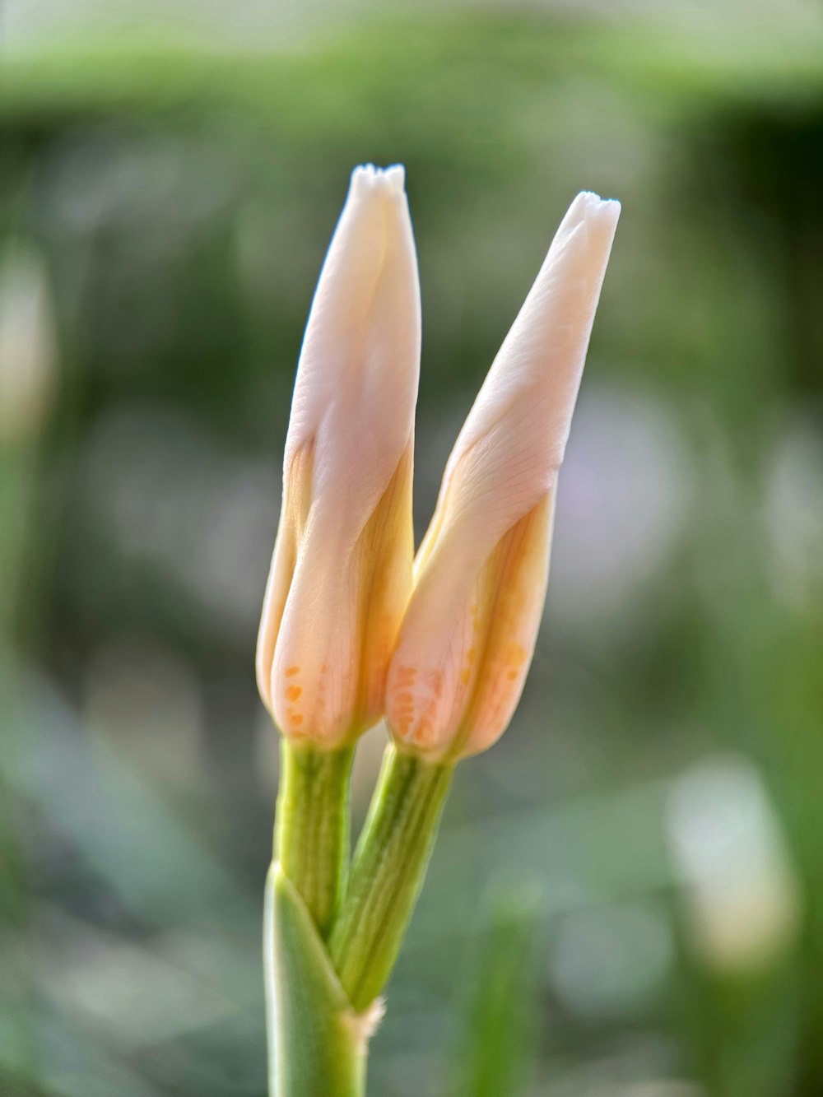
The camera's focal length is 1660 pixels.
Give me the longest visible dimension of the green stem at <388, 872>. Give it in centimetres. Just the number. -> 1.3
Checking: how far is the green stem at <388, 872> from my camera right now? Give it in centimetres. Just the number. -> 8.5
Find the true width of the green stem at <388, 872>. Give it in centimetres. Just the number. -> 0.4
